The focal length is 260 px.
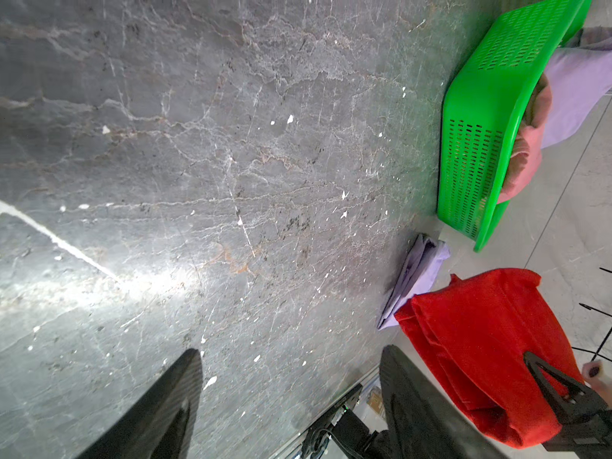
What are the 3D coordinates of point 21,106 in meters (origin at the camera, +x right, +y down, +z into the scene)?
(-0.106, -0.043, 0.087)

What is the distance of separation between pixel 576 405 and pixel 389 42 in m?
0.454

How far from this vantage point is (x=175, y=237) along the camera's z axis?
5.96 inches

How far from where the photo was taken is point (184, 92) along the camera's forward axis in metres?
0.126

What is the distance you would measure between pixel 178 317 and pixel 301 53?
0.188 metres

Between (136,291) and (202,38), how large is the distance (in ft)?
0.441

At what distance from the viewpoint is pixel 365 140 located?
264 mm

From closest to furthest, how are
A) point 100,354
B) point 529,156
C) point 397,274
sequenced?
point 100,354 < point 529,156 < point 397,274

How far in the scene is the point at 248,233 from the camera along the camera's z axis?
19.4 cm

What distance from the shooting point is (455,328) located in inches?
15.59

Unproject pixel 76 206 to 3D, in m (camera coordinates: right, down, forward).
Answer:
(-0.105, -0.010, 0.111)

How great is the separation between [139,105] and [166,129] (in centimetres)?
1.5

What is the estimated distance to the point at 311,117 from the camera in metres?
0.196

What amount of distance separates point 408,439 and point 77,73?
0.169m

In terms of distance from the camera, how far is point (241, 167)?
6.58 inches

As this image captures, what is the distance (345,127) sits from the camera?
0.762 ft

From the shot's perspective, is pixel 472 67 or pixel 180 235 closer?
pixel 180 235

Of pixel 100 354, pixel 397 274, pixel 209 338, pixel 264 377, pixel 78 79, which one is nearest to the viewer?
pixel 78 79

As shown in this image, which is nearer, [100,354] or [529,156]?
[100,354]

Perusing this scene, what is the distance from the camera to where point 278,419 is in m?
0.361

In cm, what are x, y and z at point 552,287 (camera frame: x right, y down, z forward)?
(54.4, 11.8, 60.6)

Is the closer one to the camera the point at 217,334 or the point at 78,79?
the point at 78,79

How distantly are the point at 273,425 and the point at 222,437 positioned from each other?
0.102 meters
